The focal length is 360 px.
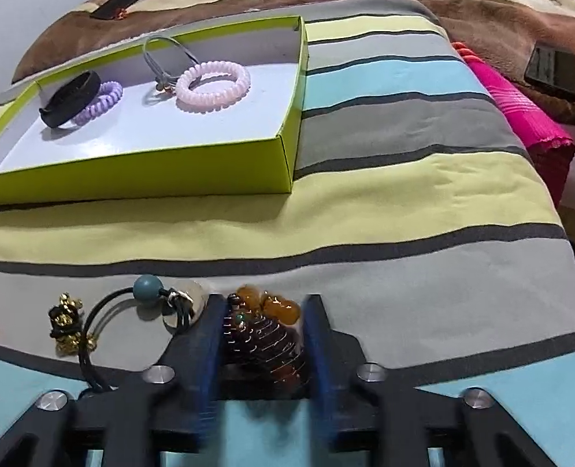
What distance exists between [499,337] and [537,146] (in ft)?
0.876

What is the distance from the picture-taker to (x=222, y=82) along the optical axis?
0.779 feet

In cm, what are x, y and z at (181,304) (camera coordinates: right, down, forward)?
(-4.0, 2.8, 13.0)

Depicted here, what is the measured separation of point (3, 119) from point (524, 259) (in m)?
0.398

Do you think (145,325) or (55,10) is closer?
(145,325)

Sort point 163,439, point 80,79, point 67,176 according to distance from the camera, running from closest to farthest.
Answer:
point 163,439, point 67,176, point 80,79

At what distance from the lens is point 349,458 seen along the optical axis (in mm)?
95

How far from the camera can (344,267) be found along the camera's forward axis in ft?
0.446

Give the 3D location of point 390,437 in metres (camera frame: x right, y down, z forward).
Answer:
(0.020, 0.039, 0.059)

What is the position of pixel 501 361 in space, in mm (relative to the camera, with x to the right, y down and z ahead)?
(75, 45, 102)

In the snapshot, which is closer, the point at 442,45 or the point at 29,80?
the point at 442,45

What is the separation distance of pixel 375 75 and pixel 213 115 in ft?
0.355

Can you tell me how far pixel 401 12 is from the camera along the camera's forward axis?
0.278 metres

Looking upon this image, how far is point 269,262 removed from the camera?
0.469 ft

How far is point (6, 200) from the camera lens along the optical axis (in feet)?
0.628

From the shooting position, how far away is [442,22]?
0.385 m

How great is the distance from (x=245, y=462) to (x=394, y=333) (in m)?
0.067

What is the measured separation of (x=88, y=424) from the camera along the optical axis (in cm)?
6.1

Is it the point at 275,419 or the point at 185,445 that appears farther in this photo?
the point at 275,419

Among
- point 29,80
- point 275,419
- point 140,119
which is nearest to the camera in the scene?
point 275,419

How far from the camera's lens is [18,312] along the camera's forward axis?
145 millimetres

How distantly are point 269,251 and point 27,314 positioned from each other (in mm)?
130

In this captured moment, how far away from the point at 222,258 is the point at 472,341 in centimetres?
10.4
